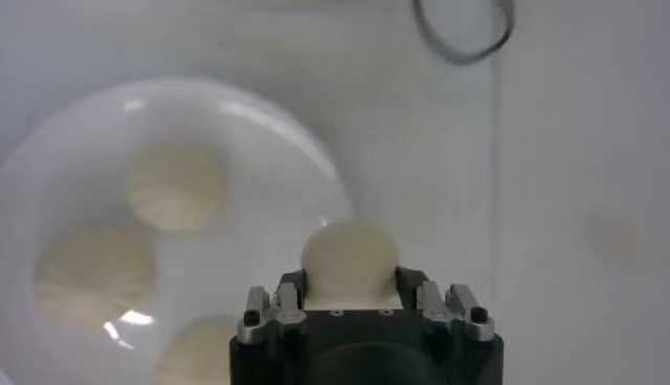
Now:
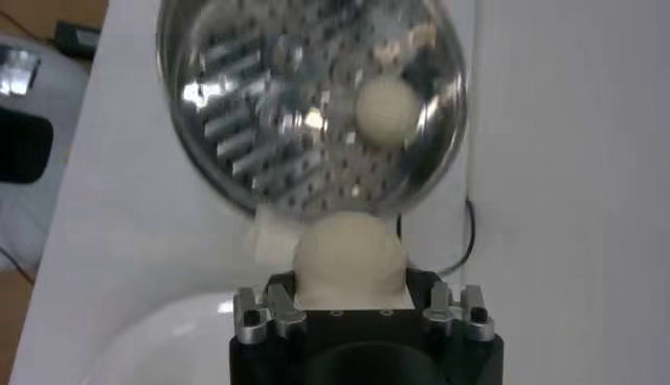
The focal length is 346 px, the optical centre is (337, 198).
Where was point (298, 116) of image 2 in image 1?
out of view
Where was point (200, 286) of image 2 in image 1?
[143, 67]
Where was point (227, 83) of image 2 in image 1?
out of view
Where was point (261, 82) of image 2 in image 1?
out of view
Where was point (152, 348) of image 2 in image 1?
[82, 156]
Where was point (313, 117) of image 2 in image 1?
out of view
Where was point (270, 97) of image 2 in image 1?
out of view
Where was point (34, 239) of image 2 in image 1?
out of view
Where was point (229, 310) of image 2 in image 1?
[194, 97]
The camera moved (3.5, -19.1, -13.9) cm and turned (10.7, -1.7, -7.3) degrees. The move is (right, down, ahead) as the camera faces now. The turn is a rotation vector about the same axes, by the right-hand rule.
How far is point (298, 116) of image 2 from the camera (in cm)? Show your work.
In image 1: out of view, so can't triangulate
Depth by eye ~ 38.0 cm
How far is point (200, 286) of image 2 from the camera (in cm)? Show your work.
In image 1: (143, 67)
Lens distortion: small
With the camera's turn undone = (143, 67) rotated by (-10.7, 1.7, 7.3) degrees = (179, 117)
Disparity in y = 117 - 286 = -169 px
Pixels from centre = 117 - 198 = -81 px
Depth = (focal length * move down - pixels from centre * move ahead) / disparity = (346 * (-19.1) - (-81) * (-13.9)) / (-169) = (-6608.6 - 1125.9) / (-169) = -7734.5 / (-169) = 45.8 cm
